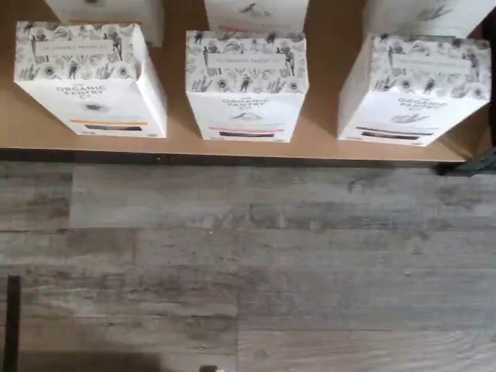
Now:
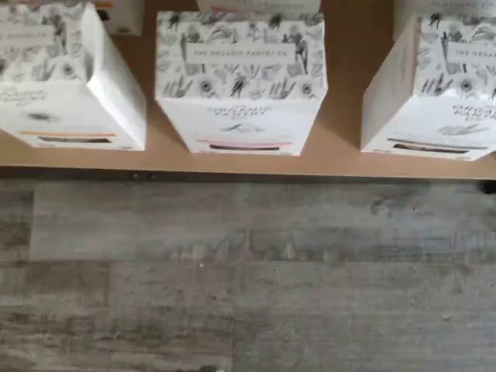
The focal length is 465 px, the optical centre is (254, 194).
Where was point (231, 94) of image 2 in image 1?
[240, 90]
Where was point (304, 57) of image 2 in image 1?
[292, 64]
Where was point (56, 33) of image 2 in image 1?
[115, 45]
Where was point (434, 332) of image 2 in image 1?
[398, 285]
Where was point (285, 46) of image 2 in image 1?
[278, 55]
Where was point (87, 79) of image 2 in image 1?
[136, 78]
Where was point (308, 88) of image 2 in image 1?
[294, 85]
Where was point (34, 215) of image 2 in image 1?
[73, 191]
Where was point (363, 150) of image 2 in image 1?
[339, 138]
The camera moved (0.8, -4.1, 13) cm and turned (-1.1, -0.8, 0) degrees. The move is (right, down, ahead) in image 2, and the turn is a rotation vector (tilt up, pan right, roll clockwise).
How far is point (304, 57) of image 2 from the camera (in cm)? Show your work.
In image 1: (292, 64)
Lens distortion: small
With the camera's turn undone = (292, 64) rotated by (1.1, 0.8, 0) degrees = (299, 54)
Shift in x = 299 - 304 = -5 px, too small to triangulate
Estimated depth ~ 32.7 cm
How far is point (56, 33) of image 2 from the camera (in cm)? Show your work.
In image 1: (115, 45)
Lens distortion: small
With the camera's turn undone = (115, 45) rotated by (1.1, 0.8, 0) degrees = (121, 36)
Shift in x = 121 - 56 = 65 px
Pixels from centre = 121 - 254 = -133 px
Depth = (focal length * move right - pixels from centre * move ahead) / shift = (465 * 0.8 - (-133) * 13) / 65 = (372 - (-1729)) / 65 = 2101 / 65 = 32.3 cm
